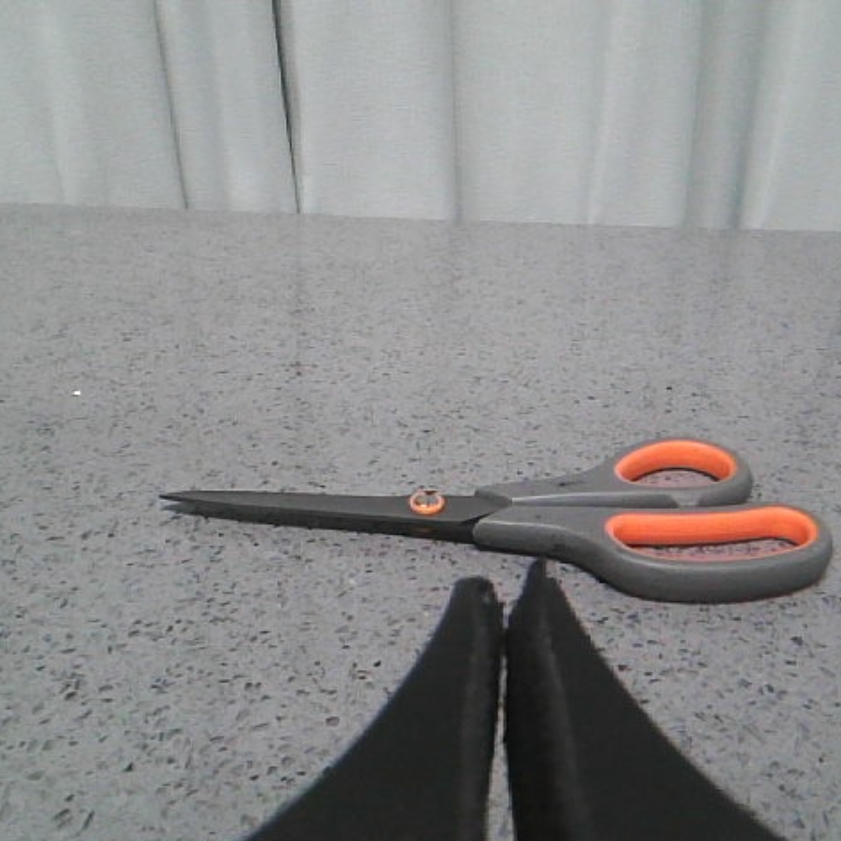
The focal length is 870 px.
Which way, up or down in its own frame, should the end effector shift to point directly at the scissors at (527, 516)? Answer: down
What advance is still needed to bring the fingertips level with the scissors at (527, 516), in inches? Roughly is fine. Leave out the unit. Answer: 5
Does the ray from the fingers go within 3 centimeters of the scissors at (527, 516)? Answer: Nope.
